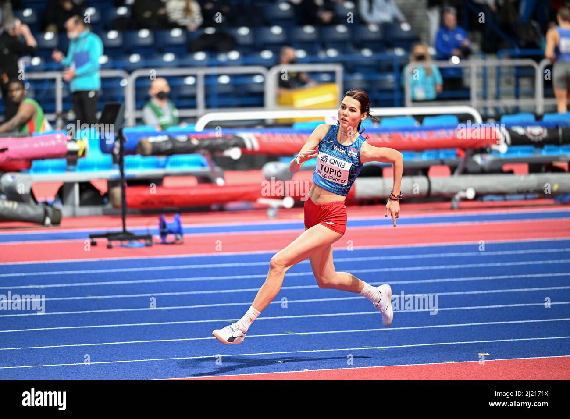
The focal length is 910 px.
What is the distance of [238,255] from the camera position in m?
10.1

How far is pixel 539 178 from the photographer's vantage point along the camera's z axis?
544 inches

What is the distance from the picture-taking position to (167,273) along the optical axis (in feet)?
29.9

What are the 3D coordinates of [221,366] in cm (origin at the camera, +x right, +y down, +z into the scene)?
(-40, 99, 570)

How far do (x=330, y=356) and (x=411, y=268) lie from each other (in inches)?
137

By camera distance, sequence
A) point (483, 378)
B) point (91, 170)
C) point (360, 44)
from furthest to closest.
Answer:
point (360, 44), point (91, 170), point (483, 378)

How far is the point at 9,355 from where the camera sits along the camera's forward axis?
237 inches

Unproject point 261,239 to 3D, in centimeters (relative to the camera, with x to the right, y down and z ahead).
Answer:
(-29, 37, 1112)

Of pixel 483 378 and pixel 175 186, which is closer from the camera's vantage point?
pixel 483 378

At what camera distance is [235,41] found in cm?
1906

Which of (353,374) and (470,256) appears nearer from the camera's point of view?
(353,374)

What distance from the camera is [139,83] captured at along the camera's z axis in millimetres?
18219

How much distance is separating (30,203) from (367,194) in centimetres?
479

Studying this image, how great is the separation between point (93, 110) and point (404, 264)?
646 centimetres

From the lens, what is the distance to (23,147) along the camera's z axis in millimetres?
12305

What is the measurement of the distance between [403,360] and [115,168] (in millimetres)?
8034

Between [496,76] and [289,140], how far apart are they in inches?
292

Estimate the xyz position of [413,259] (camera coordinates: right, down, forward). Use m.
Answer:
(1.39, 0.54, 9.80)

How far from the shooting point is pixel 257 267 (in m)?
9.42

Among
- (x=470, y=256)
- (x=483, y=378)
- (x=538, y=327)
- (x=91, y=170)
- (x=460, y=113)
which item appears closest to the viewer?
(x=483, y=378)

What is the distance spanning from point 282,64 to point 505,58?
5.77 metres

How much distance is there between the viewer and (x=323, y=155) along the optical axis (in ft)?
19.2
